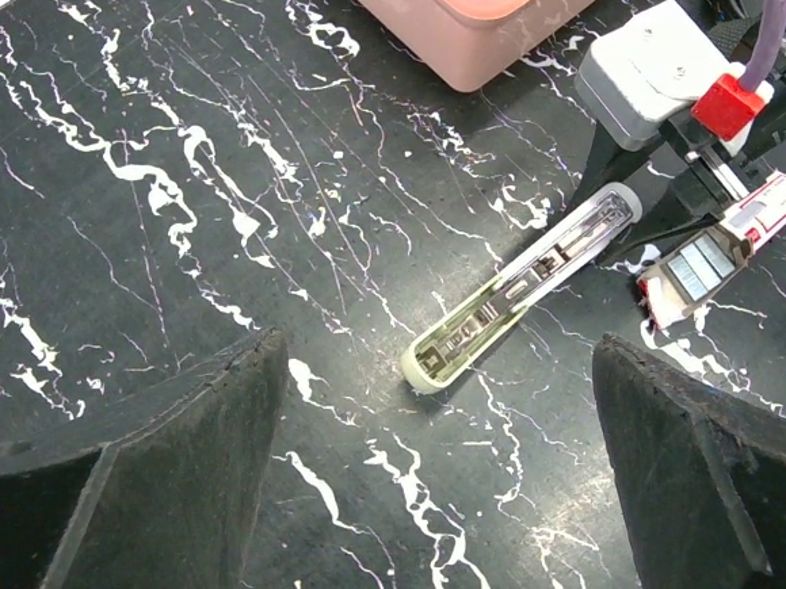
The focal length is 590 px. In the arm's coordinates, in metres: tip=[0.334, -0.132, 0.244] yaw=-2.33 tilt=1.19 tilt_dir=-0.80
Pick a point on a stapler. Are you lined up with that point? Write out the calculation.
Stapler: at (521, 289)
Where the gripper would land, going straight down: (410, 408)
Error right in the picture ≈ 0.063 m
Error up in the picture ≈ 0.067 m
Picture right, in the arm's axes = (cos(yaw), sin(yaw)) = (cos(-2.33), sin(-2.33)) = (-0.688, -0.725)
Picture up, in the arm's axes = (-sin(yaw), cos(yaw)) = (0.725, -0.688)
Move = error right * picture right + error up * picture up = 0.063 * (-0.688, -0.725) + 0.067 * (0.725, -0.688) = (0.005, -0.092) m
Goal = tip + move = (0.334, -0.132) + (0.005, -0.092) = (0.339, -0.224) m
Length of the move = sqrt(0.005^2 + (-0.092)^2) = 0.092 m
Lined up (within 0.02 m)? 0.092 >= 0.02, so no
